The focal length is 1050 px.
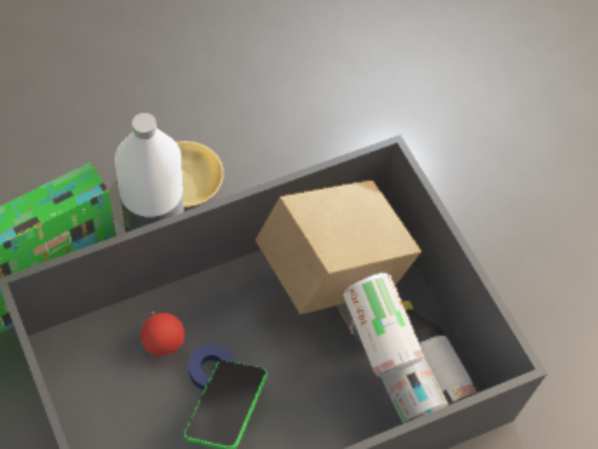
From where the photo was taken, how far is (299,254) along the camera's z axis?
4.617 feet

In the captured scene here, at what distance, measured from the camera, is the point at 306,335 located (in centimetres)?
154.0

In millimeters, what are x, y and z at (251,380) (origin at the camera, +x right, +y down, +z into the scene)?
(-66, 215, 1450)

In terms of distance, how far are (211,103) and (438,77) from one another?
0.383 m

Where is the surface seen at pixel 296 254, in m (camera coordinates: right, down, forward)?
(-0.004, 0.041, 1.413)

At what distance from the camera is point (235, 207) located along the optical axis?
4.824 feet

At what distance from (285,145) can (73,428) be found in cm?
57.5

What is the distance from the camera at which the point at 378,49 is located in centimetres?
182.8

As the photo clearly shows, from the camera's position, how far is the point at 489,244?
1.644 metres

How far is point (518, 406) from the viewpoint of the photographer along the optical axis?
143.5cm

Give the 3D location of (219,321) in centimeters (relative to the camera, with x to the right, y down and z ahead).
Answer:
(-11.6, 14.2, 154.2)

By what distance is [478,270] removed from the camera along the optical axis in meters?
1.423

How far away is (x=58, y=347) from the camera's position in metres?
1.501

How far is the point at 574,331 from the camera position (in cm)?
157.7
